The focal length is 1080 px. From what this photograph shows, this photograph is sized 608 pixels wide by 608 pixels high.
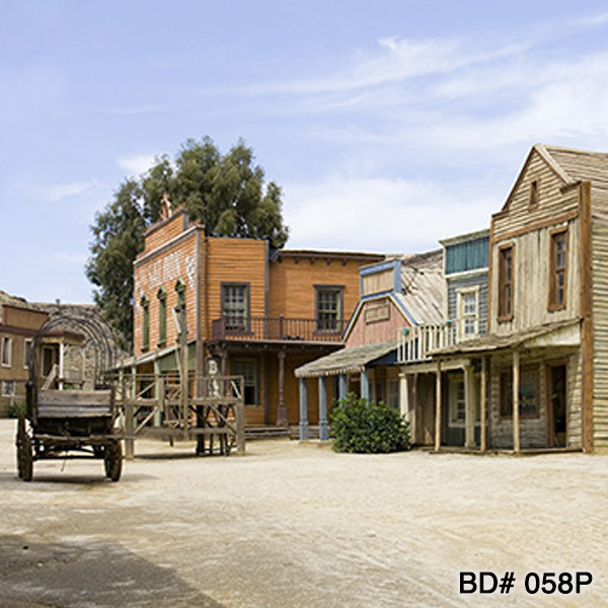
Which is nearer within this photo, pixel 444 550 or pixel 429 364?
pixel 444 550

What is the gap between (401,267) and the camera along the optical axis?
32562 millimetres

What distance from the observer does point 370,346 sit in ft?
107

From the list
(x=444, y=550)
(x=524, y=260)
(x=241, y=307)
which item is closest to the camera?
(x=444, y=550)

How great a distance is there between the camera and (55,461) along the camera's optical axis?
23.5m

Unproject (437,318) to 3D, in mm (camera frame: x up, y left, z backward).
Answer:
(-413, -3749, -30312)

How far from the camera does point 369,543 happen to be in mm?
10320

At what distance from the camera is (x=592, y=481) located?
16.2 meters

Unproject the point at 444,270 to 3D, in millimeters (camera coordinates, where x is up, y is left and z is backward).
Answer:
(929, -3842, -29500)

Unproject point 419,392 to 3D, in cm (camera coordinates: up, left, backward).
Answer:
(-241, -312, -2927)

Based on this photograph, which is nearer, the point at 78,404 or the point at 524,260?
the point at 78,404

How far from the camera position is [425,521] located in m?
12.2

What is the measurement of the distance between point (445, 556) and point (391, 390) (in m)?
22.3

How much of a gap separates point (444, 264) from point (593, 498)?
15749 mm

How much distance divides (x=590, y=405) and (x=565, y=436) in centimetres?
165

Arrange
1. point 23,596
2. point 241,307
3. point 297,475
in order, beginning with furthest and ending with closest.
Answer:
point 241,307 → point 297,475 → point 23,596

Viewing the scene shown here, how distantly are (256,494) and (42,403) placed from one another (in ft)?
14.1

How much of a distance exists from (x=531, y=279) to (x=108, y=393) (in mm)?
11156

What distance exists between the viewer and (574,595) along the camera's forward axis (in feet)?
26.6

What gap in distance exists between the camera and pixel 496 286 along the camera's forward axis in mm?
26391

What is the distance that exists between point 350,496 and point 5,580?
295 inches

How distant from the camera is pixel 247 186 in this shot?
5344 cm

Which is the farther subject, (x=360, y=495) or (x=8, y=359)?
(x=8, y=359)
